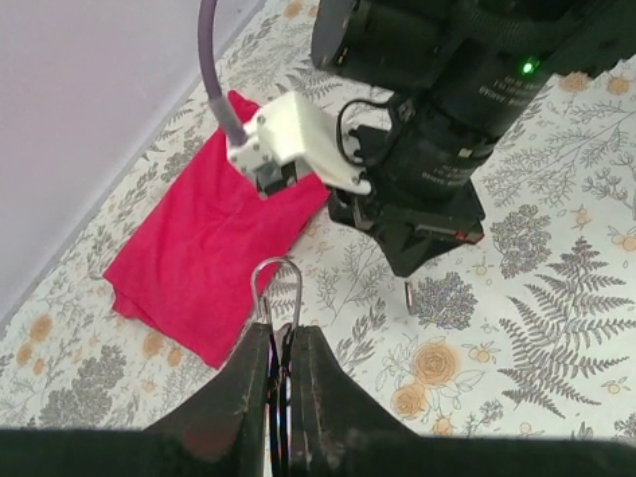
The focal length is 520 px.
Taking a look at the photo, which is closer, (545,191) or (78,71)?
(545,191)

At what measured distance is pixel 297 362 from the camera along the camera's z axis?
109 millimetres

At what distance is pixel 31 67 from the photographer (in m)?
0.635

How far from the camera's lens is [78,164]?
28.93 inches

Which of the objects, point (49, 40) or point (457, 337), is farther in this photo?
point (49, 40)

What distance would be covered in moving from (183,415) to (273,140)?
0.230 metres

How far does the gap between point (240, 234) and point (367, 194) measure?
0.308 metres

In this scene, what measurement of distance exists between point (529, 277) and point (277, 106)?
292mm

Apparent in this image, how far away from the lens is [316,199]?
583 millimetres

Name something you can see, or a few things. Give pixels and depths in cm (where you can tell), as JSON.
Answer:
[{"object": "table", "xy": [612, 290], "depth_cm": 44.1}, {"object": "keyring", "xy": [277, 288]}]

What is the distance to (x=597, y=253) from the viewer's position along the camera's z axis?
1.508 feet

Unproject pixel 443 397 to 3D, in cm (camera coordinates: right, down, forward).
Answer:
(10.9, 13.9, 45.5)

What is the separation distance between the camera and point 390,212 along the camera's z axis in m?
0.314

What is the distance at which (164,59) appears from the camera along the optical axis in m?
0.762

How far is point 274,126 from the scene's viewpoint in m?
0.298

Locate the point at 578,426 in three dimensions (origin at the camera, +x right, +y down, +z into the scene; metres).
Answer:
(0.204, 0.147, 0.407)

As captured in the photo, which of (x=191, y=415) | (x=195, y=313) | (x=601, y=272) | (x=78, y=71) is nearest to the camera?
(x=191, y=415)

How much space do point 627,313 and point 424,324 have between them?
16.4 cm
